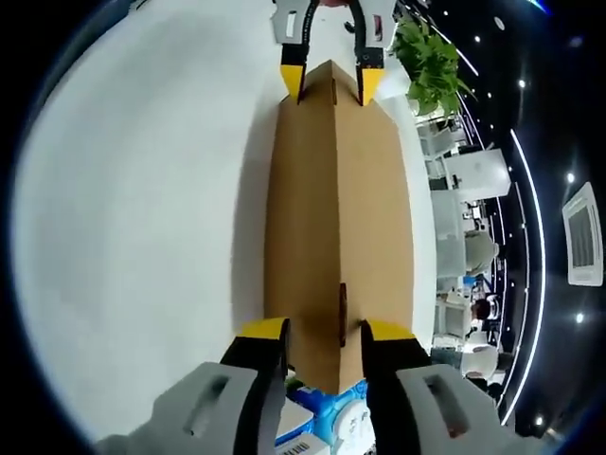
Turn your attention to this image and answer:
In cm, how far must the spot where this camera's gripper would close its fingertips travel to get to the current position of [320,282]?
2.4

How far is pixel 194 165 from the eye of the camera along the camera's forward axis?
14.7cm

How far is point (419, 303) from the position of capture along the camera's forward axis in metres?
0.590

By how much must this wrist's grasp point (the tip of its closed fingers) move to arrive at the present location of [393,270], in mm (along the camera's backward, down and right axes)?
(-37, -20, 57)

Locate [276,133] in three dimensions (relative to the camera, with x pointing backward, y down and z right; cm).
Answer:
(-21.2, -11.5, -4.5)

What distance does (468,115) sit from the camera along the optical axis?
3.699 m

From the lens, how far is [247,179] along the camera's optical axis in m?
0.188

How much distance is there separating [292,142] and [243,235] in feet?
0.326

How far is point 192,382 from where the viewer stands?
4.6 cm

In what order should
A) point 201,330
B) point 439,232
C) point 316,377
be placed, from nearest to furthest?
1. point 316,377
2. point 201,330
3. point 439,232

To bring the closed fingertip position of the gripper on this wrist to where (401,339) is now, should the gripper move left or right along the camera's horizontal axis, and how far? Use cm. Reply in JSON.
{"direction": "right", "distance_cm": 3.0}

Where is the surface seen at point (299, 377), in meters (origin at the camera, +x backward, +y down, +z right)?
(-0.121, 0.110, -0.012)

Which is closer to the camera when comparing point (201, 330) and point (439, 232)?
point (201, 330)

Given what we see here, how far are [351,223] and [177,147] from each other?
6.30 inches

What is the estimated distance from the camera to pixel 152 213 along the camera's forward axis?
0.388 feet

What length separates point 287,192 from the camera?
0.554 feet

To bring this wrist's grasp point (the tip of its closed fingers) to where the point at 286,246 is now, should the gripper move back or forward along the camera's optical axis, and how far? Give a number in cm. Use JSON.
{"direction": "forward", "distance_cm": 2.9}

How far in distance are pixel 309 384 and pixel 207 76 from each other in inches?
12.15

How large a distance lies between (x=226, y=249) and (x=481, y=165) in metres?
5.224

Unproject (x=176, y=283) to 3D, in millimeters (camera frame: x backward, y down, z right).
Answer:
(-128, 42, -111)

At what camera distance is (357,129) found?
0.520ft

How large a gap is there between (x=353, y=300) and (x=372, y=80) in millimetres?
188

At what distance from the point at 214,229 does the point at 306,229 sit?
0.083 metres

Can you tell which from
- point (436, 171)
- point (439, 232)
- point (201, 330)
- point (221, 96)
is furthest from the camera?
point (436, 171)

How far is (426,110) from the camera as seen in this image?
0.501m

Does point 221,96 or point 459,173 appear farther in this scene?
point 459,173

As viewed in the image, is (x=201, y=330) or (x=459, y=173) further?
(x=459, y=173)
